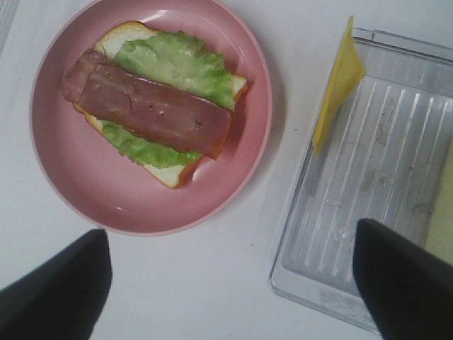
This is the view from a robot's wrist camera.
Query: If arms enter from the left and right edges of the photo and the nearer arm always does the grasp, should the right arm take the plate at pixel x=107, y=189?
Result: No
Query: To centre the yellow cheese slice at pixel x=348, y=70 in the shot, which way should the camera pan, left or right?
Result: Right
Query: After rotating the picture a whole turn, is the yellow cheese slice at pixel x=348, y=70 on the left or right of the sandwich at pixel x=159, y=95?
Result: Right
